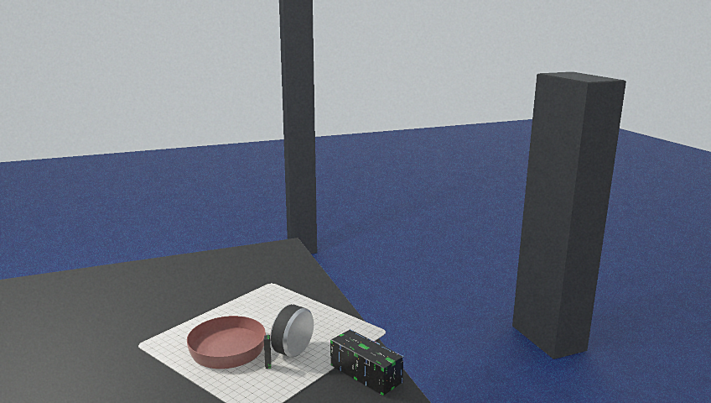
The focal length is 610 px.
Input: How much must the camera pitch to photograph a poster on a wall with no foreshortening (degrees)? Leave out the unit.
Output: 19
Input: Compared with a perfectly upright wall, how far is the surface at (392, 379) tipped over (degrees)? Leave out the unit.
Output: 0
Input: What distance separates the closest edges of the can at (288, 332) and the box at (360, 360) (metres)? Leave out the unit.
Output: 0.060
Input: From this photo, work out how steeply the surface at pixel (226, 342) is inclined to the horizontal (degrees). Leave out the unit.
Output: 0
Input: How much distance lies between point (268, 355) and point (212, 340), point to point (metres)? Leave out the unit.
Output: 0.138
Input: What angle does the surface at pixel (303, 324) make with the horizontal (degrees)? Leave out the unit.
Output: 90
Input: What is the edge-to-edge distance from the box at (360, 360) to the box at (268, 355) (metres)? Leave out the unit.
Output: 0.098
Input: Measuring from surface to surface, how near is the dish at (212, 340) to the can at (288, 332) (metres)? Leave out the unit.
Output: 0.021
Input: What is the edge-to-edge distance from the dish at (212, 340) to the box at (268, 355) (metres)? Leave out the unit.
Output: 0.020
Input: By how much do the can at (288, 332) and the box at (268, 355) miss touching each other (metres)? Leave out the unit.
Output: 0.005
